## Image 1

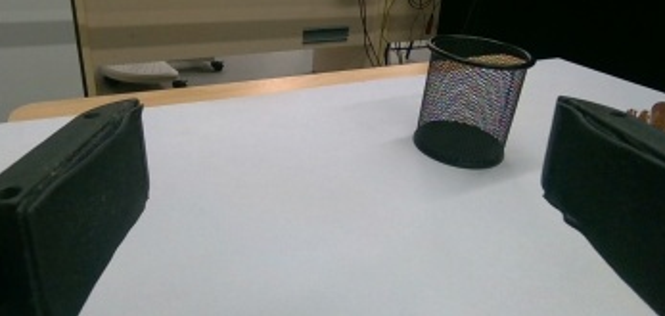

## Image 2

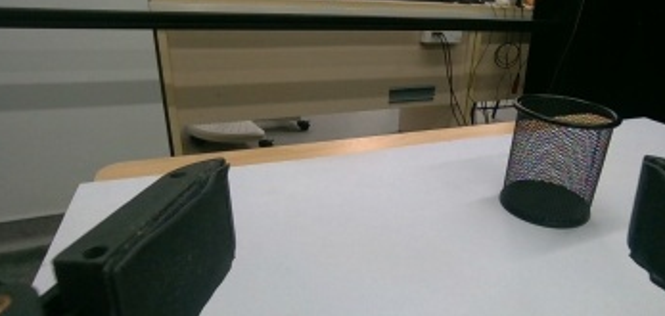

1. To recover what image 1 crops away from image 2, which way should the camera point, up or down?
up
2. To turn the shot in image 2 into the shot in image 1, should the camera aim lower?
yes
